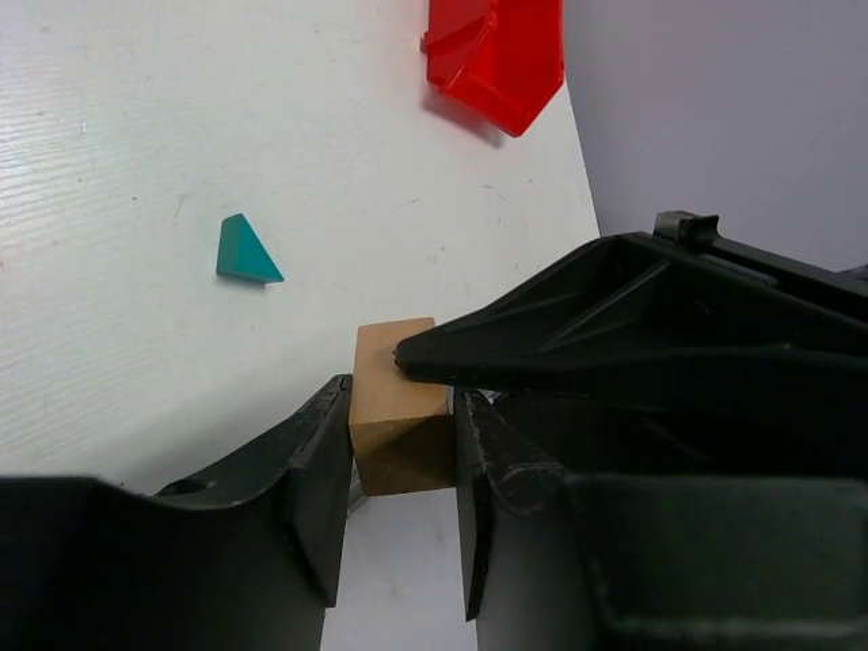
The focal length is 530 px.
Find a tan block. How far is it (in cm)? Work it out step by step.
Position in the image: (402, 434)
Edge pixels: (350, 414), (445, 400)
Span in the image = sqrt((445 - 350)**2 + (414 - 400)**2) = 96 px
Physical span ~ 2.3 cm
Distance = focal length * physical span / span in the image = 530 * 2.3 / 96 = 12.7 cm
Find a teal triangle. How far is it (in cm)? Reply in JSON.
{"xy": [242, 257], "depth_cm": 32.2}
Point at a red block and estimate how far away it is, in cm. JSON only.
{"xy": [495, 50], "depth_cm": 55.3}
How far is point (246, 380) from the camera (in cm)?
34.7
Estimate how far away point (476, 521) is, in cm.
9.5
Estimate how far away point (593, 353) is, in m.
0.129
